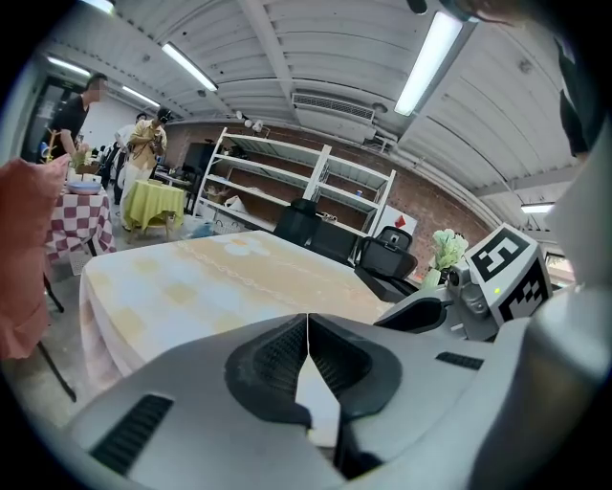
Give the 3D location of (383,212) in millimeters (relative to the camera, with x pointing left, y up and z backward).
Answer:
(-1058, 414, -1786)

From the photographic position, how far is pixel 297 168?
250.1 cm

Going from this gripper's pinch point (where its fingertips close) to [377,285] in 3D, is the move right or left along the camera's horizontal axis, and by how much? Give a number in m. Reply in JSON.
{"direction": "right", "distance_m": 0.212}

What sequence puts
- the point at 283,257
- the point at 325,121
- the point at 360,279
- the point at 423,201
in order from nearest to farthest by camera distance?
1. the point at 283,257
2. the point at 360,279
3. the point at 325,121
4. the point at 423,201

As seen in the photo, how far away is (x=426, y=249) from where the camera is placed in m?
2.21

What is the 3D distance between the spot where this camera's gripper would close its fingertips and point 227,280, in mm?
153

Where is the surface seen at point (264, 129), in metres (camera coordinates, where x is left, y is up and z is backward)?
(0.722, 2.011, -2.109)

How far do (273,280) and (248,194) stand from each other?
9.365 feet

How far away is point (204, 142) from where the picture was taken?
283.1cm

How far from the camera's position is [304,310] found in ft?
0.68

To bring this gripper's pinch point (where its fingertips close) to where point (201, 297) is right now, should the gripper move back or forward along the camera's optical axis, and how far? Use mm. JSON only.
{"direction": "forward", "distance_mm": 34}

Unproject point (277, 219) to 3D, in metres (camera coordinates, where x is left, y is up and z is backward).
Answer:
(0.516, 0.448, -2.648)

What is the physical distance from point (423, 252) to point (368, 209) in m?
1.40

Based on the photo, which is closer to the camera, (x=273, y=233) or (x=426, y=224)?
(x=273, y=233)

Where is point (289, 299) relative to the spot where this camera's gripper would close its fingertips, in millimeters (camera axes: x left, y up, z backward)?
(34, -36, -112)

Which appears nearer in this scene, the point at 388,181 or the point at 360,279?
the point at 360,279

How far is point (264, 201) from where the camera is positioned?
104.38 inches

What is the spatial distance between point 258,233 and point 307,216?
111.1 cm

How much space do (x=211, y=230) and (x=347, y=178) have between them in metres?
2.43

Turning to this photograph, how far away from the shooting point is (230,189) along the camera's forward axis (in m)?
2.49

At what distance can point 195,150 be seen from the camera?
2415mm

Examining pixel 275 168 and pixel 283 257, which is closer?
pixel 283 257

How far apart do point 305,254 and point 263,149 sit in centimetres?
265.6

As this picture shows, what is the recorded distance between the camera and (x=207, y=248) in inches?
10.35

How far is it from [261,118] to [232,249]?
11.534 ft

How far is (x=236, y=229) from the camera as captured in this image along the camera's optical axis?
6.399 feet

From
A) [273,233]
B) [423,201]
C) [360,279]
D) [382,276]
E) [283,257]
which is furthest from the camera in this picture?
[423,201]
